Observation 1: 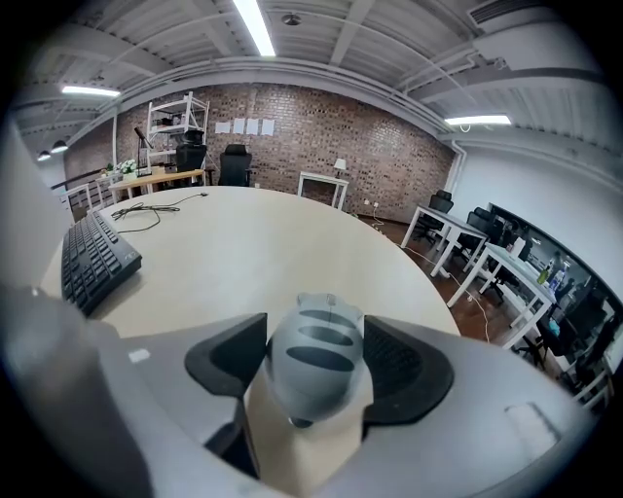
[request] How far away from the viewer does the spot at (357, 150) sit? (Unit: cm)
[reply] 245 cm.
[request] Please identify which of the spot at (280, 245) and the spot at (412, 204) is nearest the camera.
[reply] The spot at (280, 245).
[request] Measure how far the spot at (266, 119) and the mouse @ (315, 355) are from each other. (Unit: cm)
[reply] 311 cm.
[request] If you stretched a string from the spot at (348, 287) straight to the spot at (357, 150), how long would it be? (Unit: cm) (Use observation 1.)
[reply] 303 cm.
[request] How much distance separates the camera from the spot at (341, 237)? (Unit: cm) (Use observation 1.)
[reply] 32 cm.
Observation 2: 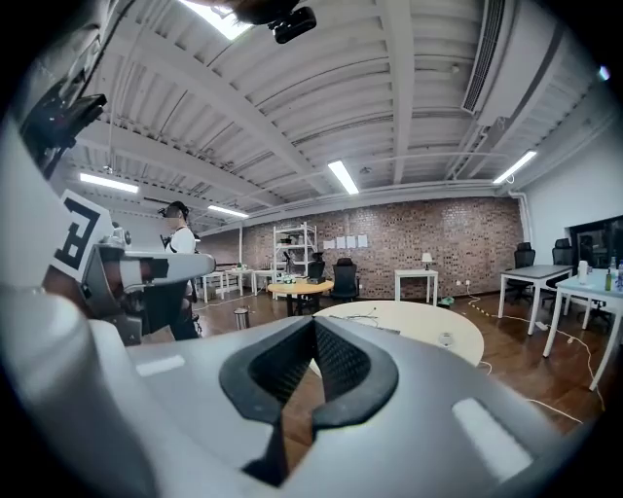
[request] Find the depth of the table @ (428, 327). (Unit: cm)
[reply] 61 cm.
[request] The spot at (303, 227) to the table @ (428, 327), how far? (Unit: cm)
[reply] 308 cm.
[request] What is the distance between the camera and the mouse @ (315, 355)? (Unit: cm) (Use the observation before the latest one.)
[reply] 8 cm.
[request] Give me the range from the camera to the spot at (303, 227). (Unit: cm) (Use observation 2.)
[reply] 343 cm.
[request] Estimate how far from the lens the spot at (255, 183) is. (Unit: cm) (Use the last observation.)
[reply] 324 cm.
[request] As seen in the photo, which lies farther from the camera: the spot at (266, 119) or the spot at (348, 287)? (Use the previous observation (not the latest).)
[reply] The spot at (266, 119).
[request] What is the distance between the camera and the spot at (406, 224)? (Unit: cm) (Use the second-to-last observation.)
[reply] 335 cm.
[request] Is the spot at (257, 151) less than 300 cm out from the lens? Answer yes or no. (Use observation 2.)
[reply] Yes.
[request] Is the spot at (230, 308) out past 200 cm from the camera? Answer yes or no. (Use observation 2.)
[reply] Yes.
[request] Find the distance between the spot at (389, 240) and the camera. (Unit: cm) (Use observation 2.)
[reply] 313 cm.
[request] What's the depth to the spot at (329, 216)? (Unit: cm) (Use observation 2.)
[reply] 382 cm.
